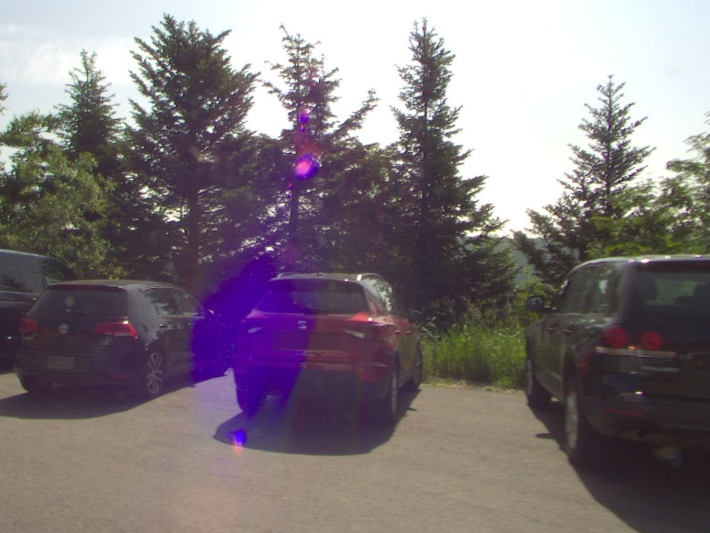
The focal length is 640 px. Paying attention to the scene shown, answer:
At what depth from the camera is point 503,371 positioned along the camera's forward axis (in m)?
10.6

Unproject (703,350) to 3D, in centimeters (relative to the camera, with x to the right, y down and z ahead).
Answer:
(235, 55, 476)

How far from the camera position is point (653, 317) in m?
4.92

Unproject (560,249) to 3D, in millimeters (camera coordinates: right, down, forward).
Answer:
(5608, -461, 18759)

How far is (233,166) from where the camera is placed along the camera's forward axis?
15.4 metres

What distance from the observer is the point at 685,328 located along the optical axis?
476cm

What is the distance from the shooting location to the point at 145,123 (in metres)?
14.9

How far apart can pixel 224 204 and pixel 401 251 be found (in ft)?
20.3

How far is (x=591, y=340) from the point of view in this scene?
528 cm

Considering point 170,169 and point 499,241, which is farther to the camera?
point 499,241

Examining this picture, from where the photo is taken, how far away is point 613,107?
60.1 feet

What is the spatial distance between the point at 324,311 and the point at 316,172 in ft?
38.7

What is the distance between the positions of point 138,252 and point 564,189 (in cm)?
1192

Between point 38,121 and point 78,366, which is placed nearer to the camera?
point 78,366

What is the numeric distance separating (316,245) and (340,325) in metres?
11.7

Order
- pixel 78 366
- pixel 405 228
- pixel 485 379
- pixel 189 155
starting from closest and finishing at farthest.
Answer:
pixel 78 366 → pixel 485 379 → pixel 189 155 → pixel 405 228

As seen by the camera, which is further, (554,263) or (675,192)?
(554,263)

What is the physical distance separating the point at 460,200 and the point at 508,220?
5.84 ft

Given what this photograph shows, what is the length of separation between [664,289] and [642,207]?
9430 mm

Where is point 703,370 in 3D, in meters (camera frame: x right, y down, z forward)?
(2.36, 0.69, 4.76)

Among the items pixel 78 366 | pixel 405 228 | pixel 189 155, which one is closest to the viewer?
pixel 78 366

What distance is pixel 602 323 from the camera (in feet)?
17.6

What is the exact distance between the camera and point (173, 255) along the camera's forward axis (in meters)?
14.5
